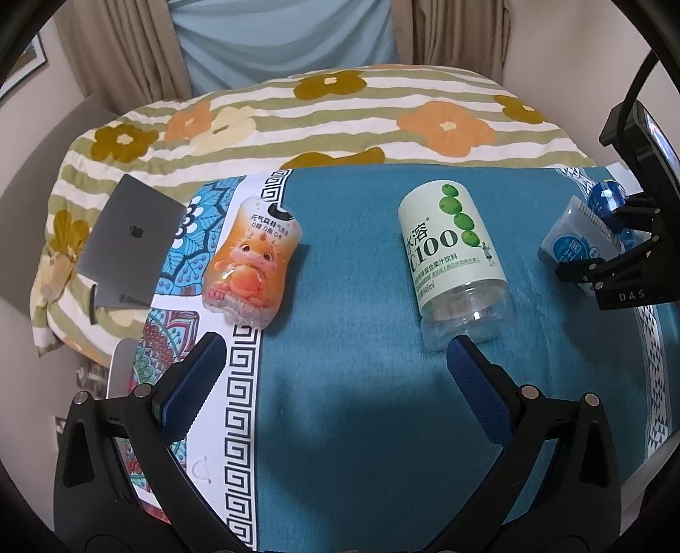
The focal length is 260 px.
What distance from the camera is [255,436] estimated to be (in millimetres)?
132

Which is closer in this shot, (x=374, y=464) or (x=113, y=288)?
(x=374, y=464)

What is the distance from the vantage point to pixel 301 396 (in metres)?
0.14

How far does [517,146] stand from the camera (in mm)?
444

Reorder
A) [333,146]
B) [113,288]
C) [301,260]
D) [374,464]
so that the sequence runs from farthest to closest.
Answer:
[333,146]
[113,288]
[301,260]
[374,464]

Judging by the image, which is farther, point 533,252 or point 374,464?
point 533,252

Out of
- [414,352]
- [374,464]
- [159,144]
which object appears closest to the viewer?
[374,464]

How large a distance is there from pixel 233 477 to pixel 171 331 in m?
0.12

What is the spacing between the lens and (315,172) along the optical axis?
0.24m

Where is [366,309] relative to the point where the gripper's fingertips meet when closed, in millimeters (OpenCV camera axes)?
(19, -6, 37)

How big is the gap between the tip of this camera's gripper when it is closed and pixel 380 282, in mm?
59

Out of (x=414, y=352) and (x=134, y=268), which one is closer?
(x=414, y=352)

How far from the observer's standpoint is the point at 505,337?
0.14 meters

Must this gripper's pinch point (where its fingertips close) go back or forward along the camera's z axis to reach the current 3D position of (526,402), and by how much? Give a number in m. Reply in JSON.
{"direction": "back", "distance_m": 0.073}

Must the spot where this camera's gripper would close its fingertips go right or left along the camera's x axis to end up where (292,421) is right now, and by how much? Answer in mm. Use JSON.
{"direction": "left", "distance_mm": 27}

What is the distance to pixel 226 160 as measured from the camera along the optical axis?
52.4cm

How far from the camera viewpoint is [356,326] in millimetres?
163

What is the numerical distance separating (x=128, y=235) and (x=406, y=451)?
502 millimetres

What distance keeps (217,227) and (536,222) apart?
29.1 cm

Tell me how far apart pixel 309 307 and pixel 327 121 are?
517 mm

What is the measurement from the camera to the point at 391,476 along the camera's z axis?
0.11 m

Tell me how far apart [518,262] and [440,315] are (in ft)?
0.34

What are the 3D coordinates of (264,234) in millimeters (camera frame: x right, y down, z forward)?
(-43, -19, 152)

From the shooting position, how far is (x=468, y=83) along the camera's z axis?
0.60 m

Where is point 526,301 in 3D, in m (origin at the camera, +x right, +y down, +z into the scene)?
(0.136, 0.026, 0.152)

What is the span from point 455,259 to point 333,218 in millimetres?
114

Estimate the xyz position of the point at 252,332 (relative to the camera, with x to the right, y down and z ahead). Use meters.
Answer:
(-0.058, 0.045, 0.168)
